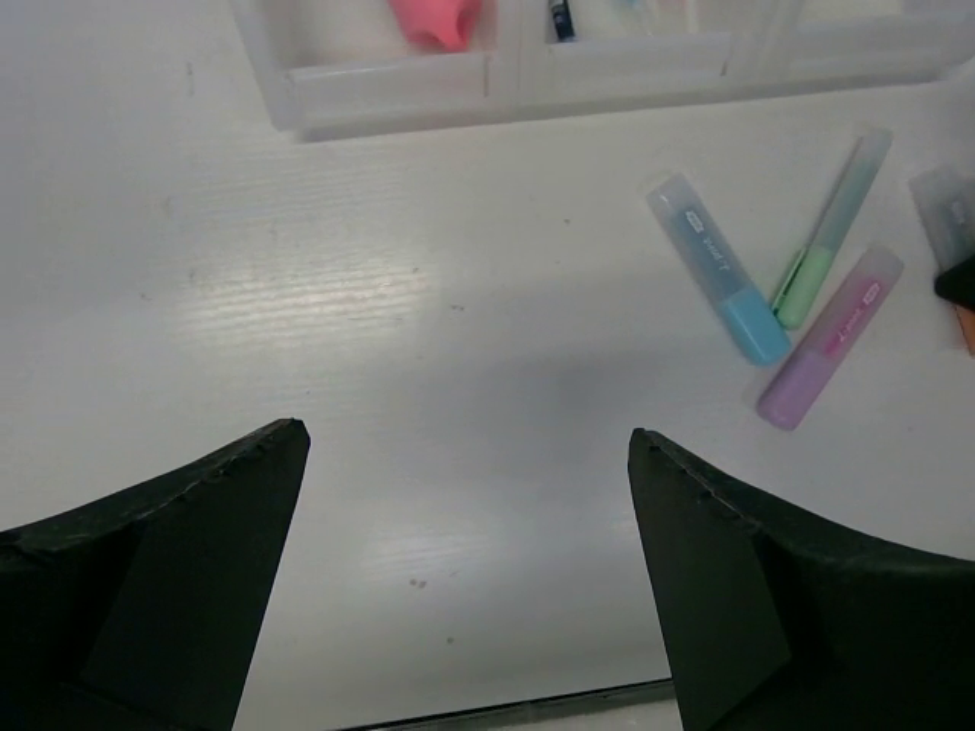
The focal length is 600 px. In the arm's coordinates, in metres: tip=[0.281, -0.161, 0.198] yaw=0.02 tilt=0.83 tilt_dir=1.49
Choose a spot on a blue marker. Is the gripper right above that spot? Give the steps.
Blue marker: pixel (678, 209)
Where the gripper would land: (440, 381)
Offset right in the picture: about 0.128 m
Offset up in the picture: about 0.094 m
Picture right, in the arm's axes = (cos(yaw), sin(yaw)) = (cos(0.02), sin(0.02)) = (1.000, 0.020)
Picture up, in the arm's axes = (-sin(yaw), cos(yaw)) = (-0.020, 1.000)
Move = offset right * picture right + offset up * picture up = 0.128 * (1.000, 0.020) + 0.094 * (-0.020, 1.000) = (0.126, 0.097) m
New position = tip + move = (0.281, -0.161) + (0.126, 0.097) = (0.407, -0.064) m
Length of the move = sqrt(0.126^2 + 0.097^2) = 0.159 m
Lined up (within 0.02 m)? 0.159 >= 0.02, so no
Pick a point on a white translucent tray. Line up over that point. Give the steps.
White translucent tray: pixel (337, 69)
Where the gripper would land: (440, 381)
Offset right in the picture: about -0.049 m
Offset up in the picture: about 0.145 m
Picture right, in the arm's axes = (cos(yaw), sin(yaw)) = (cos(0.02), sin(0.02)) = (1.000, 0.020)
Picture up, in the arm's axes = (-sin(yaw), cos(yaw)) = (-0.020, 1.000)
Move = offset right * picture right + offset up * picture up = -0.049 * (1.000, 0.020) + 0.145 * (-0.020, 1.000) = (-0.052, 0.144) m
New position = tip + move = (0.281, -0.161) + (-0.052, 0.144) = (0.229, -0.017) m
Length of the move = sqrt((-0.052)^2 + 0.144^2) = 0.153 m
Already lined up (within 0.02 m)? 0.153 >= 0.02, so no
